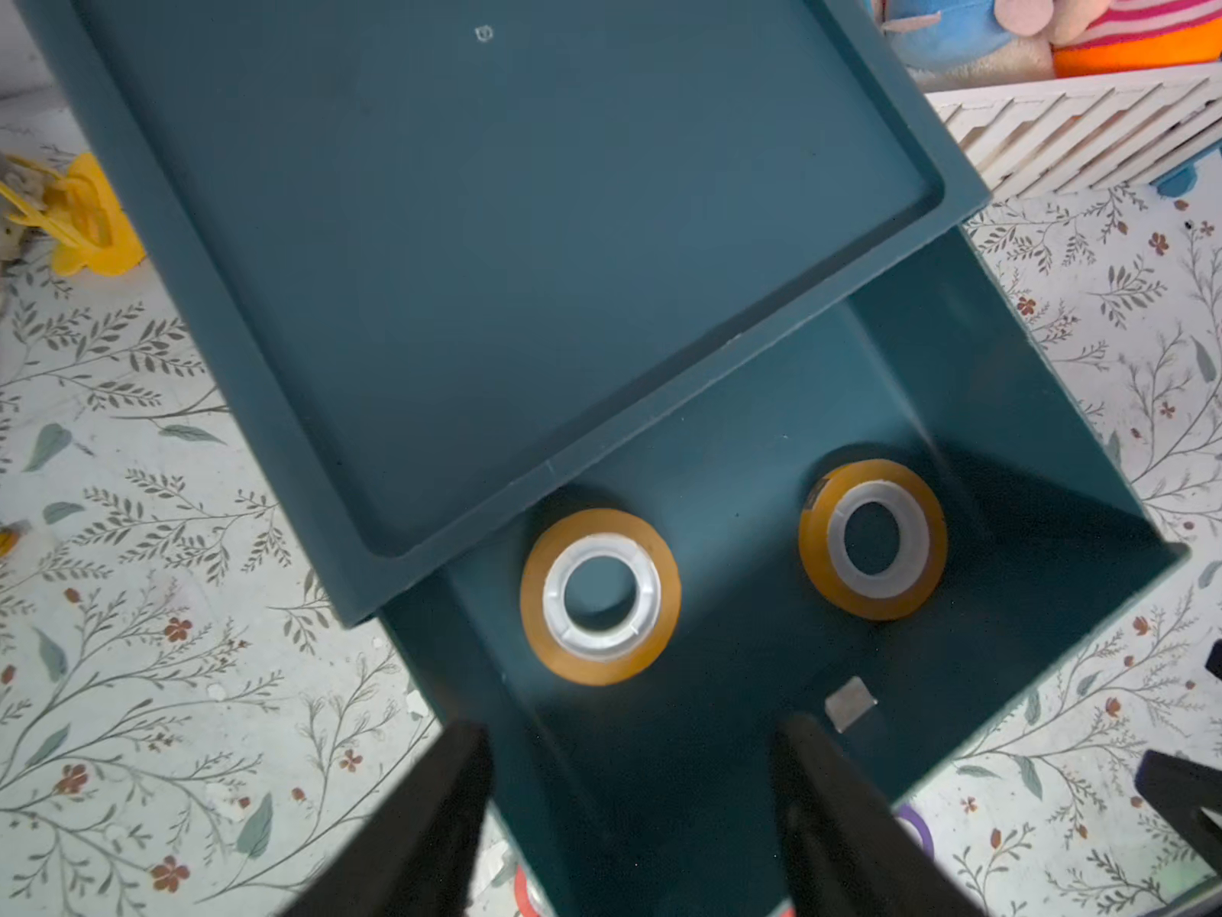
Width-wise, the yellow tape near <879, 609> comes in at 2.3 in.
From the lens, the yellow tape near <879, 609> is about 7.5 in away.
